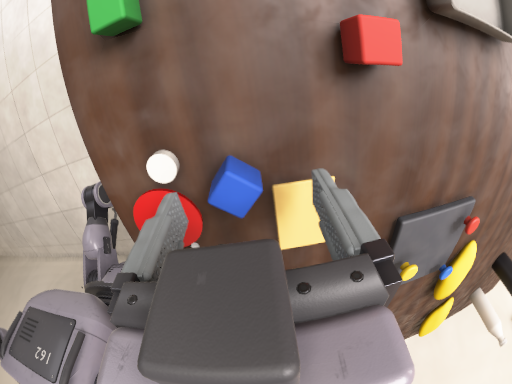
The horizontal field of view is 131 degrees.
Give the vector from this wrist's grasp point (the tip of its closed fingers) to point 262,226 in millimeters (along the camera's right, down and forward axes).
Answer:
(14, 32, 72)

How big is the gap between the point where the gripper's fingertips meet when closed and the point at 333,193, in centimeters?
6.3

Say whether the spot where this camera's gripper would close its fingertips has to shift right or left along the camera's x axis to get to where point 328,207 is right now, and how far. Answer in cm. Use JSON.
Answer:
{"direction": "right", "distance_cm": 4.5}

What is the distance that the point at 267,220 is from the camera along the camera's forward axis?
226mm

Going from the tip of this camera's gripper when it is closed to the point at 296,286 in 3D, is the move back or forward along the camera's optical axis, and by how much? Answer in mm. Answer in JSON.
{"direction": "back", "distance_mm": 93}

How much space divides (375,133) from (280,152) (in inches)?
3.59

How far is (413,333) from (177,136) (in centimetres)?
96.2

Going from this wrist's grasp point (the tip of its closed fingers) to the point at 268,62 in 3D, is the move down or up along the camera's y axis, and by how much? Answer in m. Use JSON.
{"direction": "up", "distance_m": 0.100}

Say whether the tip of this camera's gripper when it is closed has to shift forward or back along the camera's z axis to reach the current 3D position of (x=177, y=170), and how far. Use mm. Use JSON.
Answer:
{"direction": "forward", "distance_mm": 26}

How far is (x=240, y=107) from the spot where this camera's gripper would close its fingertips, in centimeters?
7.0

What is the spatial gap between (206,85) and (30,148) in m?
1.74

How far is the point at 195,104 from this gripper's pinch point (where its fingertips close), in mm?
83

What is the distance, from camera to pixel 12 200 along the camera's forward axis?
3.803 ft

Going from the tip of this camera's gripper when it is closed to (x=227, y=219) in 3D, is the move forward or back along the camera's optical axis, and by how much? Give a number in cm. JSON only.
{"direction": "forward", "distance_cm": 6.4}

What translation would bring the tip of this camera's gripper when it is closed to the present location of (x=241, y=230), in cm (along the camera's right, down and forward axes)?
(-0.8, 3.6, 7.3)

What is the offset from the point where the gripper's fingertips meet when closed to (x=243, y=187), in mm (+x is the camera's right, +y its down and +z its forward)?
(-2, -7, 6)

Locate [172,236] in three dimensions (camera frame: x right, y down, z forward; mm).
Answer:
(-52, 28, 131)

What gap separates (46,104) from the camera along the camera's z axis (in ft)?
2.77

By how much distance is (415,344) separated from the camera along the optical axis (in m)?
0.66

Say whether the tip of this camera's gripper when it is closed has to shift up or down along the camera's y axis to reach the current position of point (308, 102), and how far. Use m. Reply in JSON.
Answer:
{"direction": "up", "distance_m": 0.075}
